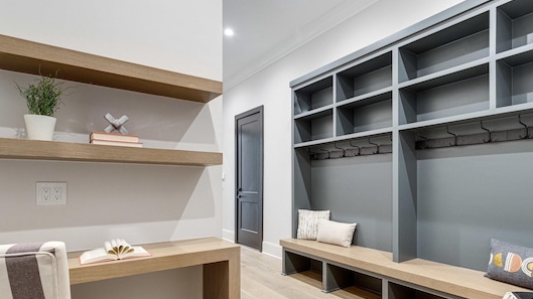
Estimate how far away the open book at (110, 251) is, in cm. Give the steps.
Opposite edges: (79, 261), (149, 252)
Physical span ≈ 35.3 cm
Apparent span = sqrt((149 - 79)^2 + (261 - 252)^2) = 71 px
Focal length ≈ 320 px
Distance = focal length * physical span / apparent span = 320 * 35.3 / 71 = 159.1 cm
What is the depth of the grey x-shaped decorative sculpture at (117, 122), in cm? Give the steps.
Opposite edges: (104, 118), (128, 118)
Physical span ≈ 14.0 cm
Apparent span = 128 - 104 = 24 px
Distance = focal length * physical span / apparent span = 320 * 14.0 / 24 = 186.7 cm
